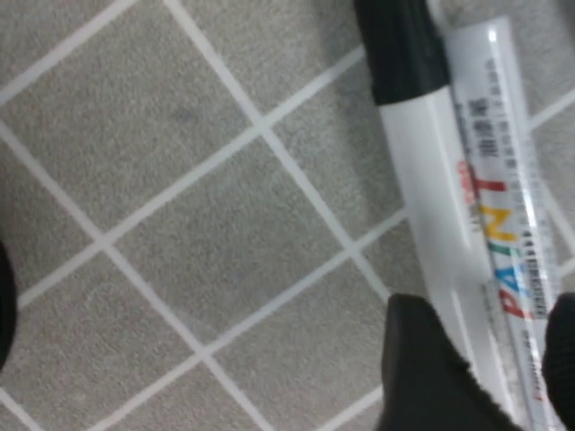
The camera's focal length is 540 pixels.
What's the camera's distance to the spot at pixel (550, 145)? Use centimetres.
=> Maybe 13.6 centimetres.
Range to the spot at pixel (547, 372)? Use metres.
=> Roughly 0.119 metres from the viewpoint.
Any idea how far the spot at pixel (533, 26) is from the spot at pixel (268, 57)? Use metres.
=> Somewhere around 0.062 metres.
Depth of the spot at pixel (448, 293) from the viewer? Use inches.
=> 5.2 inches from the camera.
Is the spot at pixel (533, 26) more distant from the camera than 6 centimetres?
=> Yes
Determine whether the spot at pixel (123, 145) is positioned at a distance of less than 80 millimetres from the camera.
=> No
